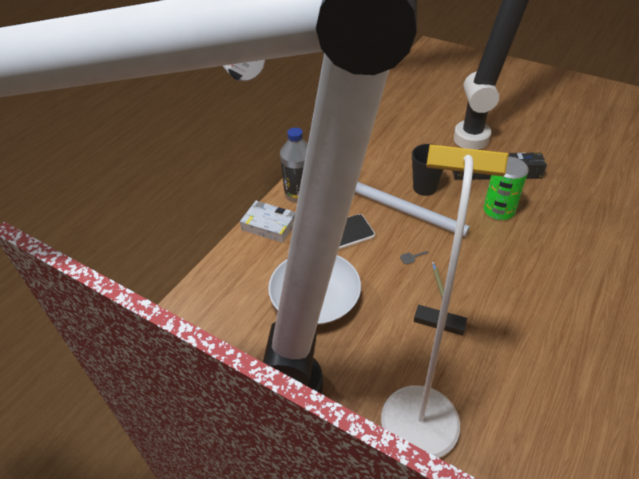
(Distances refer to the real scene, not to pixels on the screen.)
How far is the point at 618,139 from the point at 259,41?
3.894 ft

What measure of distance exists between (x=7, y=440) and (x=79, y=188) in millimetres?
1176

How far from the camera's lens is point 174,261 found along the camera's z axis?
7.034ft

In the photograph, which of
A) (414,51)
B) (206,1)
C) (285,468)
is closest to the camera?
(206,1)

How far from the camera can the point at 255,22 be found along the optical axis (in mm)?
420

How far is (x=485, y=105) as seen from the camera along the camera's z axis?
48.36 inches

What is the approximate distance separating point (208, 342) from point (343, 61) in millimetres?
310

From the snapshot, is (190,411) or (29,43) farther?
(190,411)

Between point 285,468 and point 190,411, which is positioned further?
point 190,411

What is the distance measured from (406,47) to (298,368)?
502 millimetres

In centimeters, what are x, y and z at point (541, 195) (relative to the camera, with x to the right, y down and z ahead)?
(48.5, -9.5, 119.6)

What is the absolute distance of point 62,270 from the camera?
63.7cm

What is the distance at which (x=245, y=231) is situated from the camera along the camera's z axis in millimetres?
1149

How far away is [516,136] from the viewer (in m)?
1.34

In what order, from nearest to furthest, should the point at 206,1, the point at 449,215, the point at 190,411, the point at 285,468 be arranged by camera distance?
the point at 206,1 → the point at 285,468 → the point at 190,411 → the point at 449,215

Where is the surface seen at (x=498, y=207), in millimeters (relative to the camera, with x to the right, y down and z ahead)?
(367, -66, 1120)

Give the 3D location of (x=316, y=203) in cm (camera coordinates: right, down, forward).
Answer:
(-0.3, -3.6, 55.6)

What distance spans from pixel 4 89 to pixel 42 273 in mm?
277

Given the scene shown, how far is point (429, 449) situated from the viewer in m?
0.80

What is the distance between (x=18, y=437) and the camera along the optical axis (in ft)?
5.47

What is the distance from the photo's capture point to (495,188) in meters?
1.10

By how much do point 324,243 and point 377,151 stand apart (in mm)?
769

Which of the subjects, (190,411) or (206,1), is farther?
(190,411)
